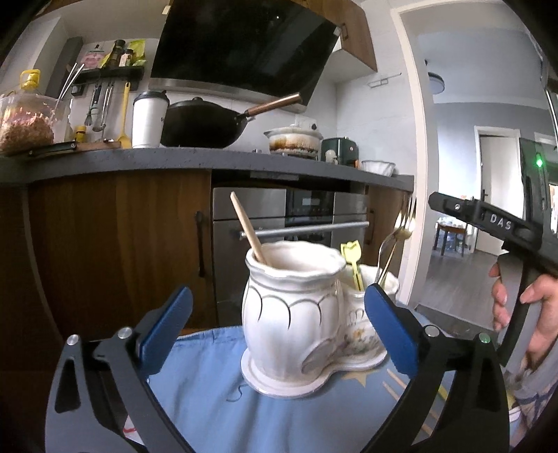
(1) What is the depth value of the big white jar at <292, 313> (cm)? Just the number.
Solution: 14.8
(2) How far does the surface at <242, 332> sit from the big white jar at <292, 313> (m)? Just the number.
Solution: 0.159
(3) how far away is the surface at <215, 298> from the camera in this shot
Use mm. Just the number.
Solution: 517
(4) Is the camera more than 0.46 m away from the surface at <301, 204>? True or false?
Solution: True
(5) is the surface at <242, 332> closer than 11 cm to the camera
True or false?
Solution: False
